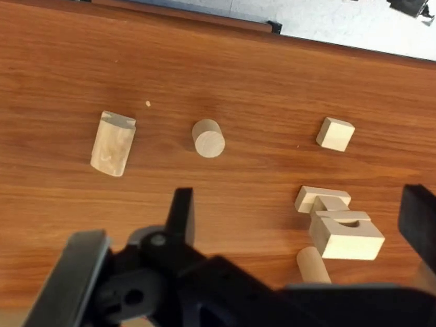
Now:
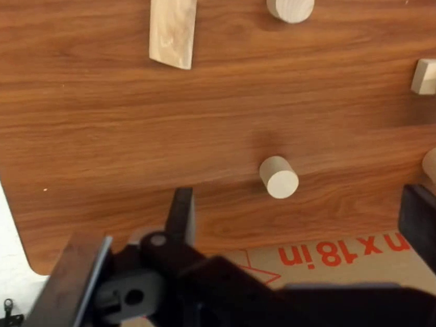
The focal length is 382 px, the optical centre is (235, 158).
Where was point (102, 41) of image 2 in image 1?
[54, 140]
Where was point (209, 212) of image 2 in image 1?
hidden
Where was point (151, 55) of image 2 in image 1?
[92, 163]
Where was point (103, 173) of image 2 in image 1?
[35, 234]
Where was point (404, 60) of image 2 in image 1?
[291, 184]
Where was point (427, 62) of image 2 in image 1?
[306, 190]
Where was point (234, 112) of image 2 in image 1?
[154, 203]
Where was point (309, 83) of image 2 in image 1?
[217, 190]
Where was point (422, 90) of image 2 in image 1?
[300, 209]
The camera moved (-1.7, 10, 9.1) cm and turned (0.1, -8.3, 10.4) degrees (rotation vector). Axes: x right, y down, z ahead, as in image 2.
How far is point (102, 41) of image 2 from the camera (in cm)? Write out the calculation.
Match in image 1: (54, 140)
Lens distortion: small
With the camera's turn undone = (54, 140) rotated by (-0.1, 8.3, -10.4) degrees = (117, 168)
Disparity in y = 168 − 41 = 127 px
Pixels from centre = 168 − 158 = 10 px
Depth = (focal length × move down − pixels from centre × move ahead) ÷ disparity = (382 × 10 − 10 × 9.1) ÷ 127 = (3820 − 91) ÷ 127 = 3729 ÷ 127 = 29.4 cm
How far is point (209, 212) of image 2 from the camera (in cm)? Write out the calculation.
Match in image 1: hidden, so can't triangulate
Depth ≈ 37.8 cm
